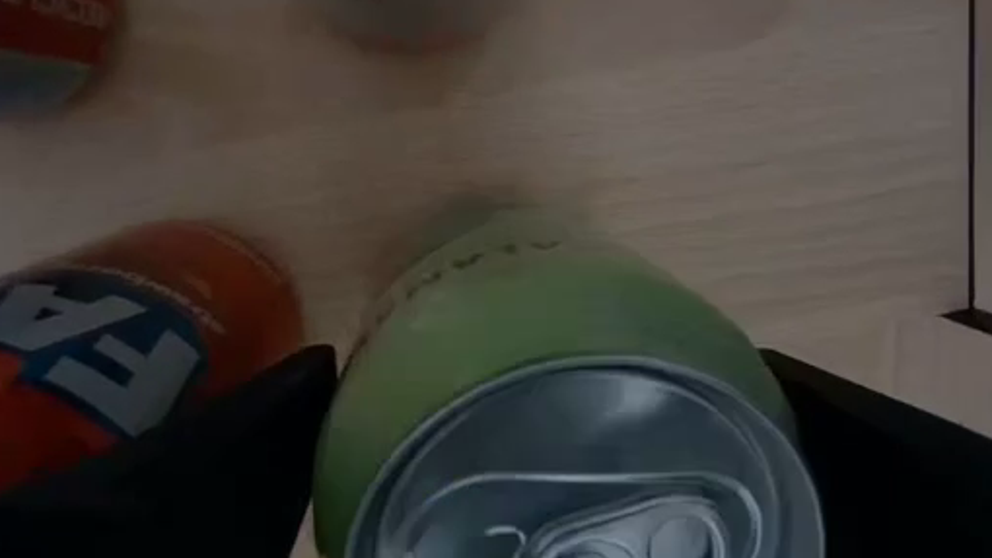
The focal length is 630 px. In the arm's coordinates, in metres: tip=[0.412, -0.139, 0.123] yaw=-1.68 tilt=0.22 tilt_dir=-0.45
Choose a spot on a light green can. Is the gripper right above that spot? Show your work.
Light green can: pixel (563, 440)
Where the gripper would land: (546, 380)
Offset right in the picture ≈ -0.004 m
Offset up in the picture ≈ 0.005 m (measured parallel to the ground, though from here the point appears below the landing spot)
Picture right, in the arm's axes = (cos(yaw), sin(yaw)) = (cos(-1.68), sin(-1.68)) = (-0.109, -0.994)
Picture up, in the arm's axes = (-sin(yaw), cos(yaw)) = (0.994, -0.109)
Move = offset right × picture right + offset up × picture up = -0.004 × (-0.109, -0.994) + 0.005 × (0.994, -0.109) = (0.005, 0.003) m
Goal = tip + move = (0.412, -0.139) + (0.005, 0.003) = (0.417, -0.136) m
Length of the move = √(0.005² + 0.003²) = 0.006 m
Lined up (within 0.02 m)? 0.006 < 0.02, so yes
